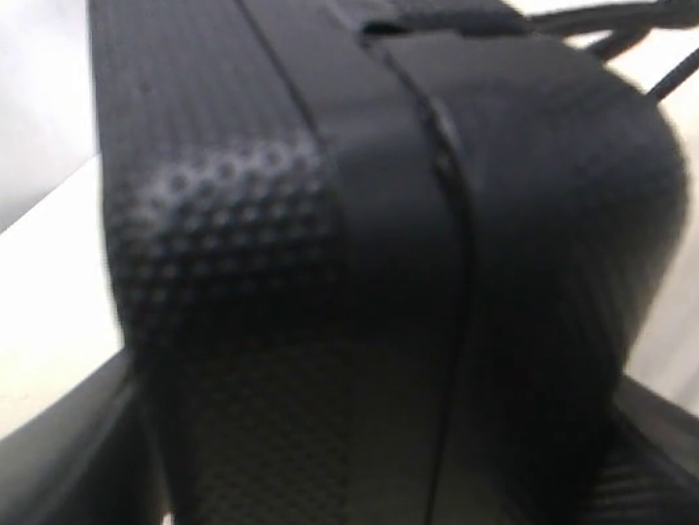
Which is farther out, the point at (146, 483) or the point at (576, 340)?
(A) the point at (576, 340) (B) the point at (146, 483)

B

What's the extra depth of the point at (560, 467) beyond the point at (580, 174)?
(A) 51 millimeters (B) 25 millimeters

B

what's the real distance the point at (146, 483) to the point at (519, 517)
(A) 106 millimeters (B) 56 millimeters

B

I need the actual distance from the point at (580, 174) to the point at (576, 340), not the on-screen one.

20 millimeters

The point at (418, 412) is less than 30 millimeters from camera, true?
(A) No (B) Yes

A

So how far away from us is the point at (519, 517) in this picture?
(A) 262 millimeters (B) 155 millimeters (C) 55 millimeters (D) 92 millimeters

D

